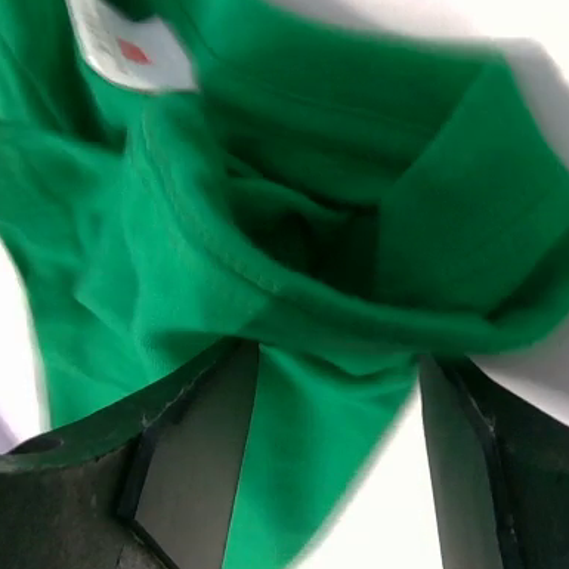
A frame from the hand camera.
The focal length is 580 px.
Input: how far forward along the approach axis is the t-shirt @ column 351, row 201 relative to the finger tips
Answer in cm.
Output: 1.4
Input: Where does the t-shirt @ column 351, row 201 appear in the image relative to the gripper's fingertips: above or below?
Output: above
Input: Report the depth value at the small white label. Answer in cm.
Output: 14.4
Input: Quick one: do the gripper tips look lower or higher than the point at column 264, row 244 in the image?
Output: lower
